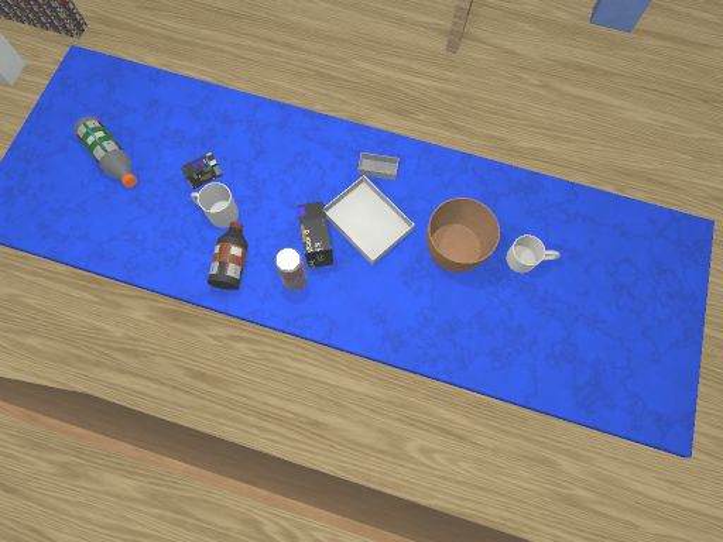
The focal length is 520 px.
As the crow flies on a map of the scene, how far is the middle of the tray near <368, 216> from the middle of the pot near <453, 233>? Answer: 209 millimeters
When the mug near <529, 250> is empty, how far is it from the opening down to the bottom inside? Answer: 55 millimeters
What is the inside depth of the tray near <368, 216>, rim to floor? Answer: 27 millimeters
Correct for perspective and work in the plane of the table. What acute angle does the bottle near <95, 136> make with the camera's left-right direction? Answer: 50°
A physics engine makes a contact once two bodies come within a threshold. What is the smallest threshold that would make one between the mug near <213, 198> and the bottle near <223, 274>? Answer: 11 millimeters
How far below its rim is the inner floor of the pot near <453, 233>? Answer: 100 millimeters
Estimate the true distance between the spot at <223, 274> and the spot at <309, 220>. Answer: 213 millimeters
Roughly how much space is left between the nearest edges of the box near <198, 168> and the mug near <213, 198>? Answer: 45 millimeters
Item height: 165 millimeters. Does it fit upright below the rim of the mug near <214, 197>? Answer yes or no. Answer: No
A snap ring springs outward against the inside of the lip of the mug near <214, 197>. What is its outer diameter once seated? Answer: 67 millimeters
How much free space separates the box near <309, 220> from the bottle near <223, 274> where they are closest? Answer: 122 millimeters
